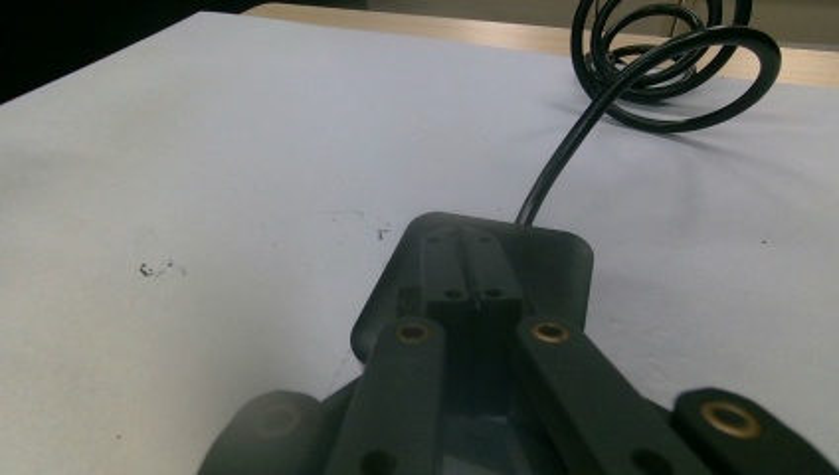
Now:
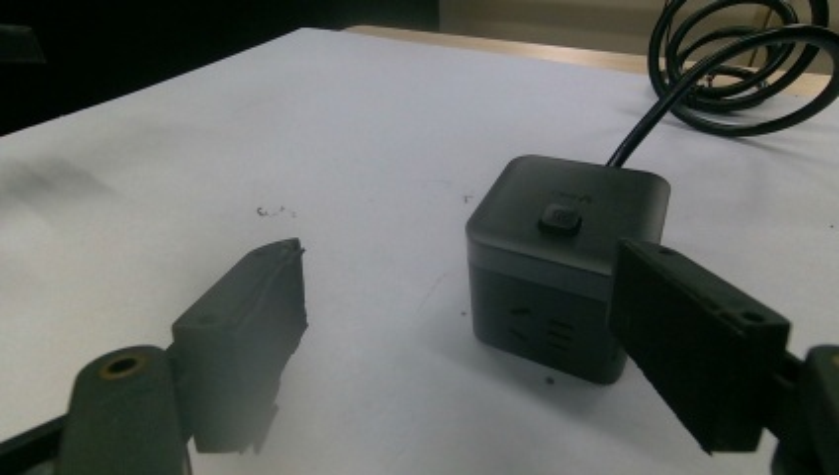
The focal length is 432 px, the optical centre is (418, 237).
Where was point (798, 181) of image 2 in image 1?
[730, 186]
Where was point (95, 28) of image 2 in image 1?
out of view
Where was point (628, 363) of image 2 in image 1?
hidden
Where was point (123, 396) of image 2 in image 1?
on the gripper
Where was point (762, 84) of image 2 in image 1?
[692, 69]
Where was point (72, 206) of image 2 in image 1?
out of view
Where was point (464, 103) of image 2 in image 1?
[378, 105]
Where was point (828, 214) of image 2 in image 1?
[761, 227]
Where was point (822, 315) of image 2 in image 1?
[760, 360]
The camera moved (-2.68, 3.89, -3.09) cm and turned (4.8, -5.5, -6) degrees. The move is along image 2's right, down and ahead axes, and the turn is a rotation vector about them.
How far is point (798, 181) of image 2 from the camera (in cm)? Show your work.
Match in image 1: (730, 186)
Lens distortion: small
Corrected for the turn = (730, 186) rotated by (-4.8, 5.5, 6) degrees = (799, 257)
Disparity in y = 257 - 181 = 76 px
Pixels from centre = 257 - 237 = 20 px
Depth = (focal length * move down - pixels from centre * move ahead) / disparity = (432 * 3.89 - 20 * (-3.09)) / 76 = (1680.48 - (-61.8)) / 76 = 1742.28 / 76 = 22.9 cm
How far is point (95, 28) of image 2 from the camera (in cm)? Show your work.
Match in image 1: out of view, so can't triangulate
Depth: about 64.1 cm
